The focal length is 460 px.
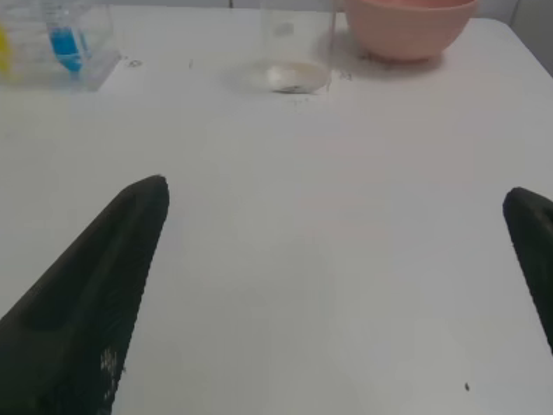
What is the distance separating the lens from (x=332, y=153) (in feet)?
1.24

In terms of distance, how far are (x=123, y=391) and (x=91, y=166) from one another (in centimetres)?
20.4

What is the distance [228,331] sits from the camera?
25.0cm

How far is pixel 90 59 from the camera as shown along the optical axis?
1.563 ft

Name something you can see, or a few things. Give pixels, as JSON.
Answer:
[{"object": "beaker", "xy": [300, 23]}]

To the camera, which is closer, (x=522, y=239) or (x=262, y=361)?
(x=522, y=239)

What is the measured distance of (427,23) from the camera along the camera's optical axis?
44.5 centimetres

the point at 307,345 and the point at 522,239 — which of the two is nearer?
the point at 522,239

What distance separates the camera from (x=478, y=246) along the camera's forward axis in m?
0.30

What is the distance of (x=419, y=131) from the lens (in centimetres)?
40.6

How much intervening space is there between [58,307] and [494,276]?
26.4 centimetres

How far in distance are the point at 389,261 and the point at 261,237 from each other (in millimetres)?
86

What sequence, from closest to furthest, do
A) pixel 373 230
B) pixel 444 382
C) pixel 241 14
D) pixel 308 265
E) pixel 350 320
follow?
pixel 444 382
pixel 350 320
pixel 308 265
pixel 373 230
pixel 241 14

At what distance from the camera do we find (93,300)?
79mm

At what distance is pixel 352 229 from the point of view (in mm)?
311

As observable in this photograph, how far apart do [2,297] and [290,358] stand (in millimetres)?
174

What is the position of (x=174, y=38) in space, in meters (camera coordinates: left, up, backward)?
(0.125, 0.207, -0.567)

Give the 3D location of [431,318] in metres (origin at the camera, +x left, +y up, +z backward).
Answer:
(-0.089, -0.064, -0.254)
